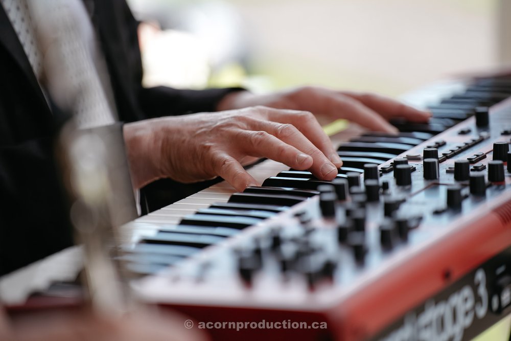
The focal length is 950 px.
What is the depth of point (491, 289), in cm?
88.7
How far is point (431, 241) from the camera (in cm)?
81.9
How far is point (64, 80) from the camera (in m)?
0.657
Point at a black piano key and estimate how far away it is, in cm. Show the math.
Position in the image: (182, 239)
Edge pixels: (142, 239), (223, 239)
Size in pixels = 223 - 142 = 81 px
True size ≈ 7.4 cm
Distance from the camera = focal length * true size / size in pixels = 950 * 7.4 / 81 = 86.8 cm
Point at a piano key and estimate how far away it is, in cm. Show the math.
Position in the image: (219, 221)
Edge pixels: (181, 220), (260, 221)
Size in pixels = sqrt((260 - 181)^2 + (221 - 220)^2) = 79 px
True size ≈ 7.6 cm
Distance from the camera = focal length * true size / size in pixels = 950 * 7.6 / 79 = 91.4 cm
